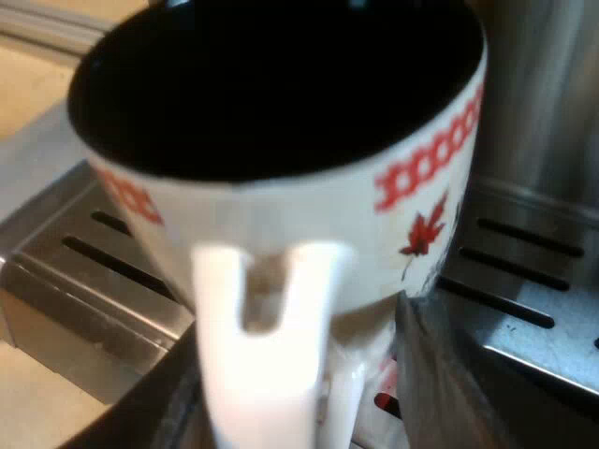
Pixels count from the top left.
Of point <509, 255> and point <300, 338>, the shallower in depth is point <300, 338>.
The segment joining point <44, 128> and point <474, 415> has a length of 27.5 cm.
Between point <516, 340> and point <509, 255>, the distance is 3.5 cm.
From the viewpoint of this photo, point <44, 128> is 29.4 cm away.
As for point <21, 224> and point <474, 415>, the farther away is point <21, 224>.
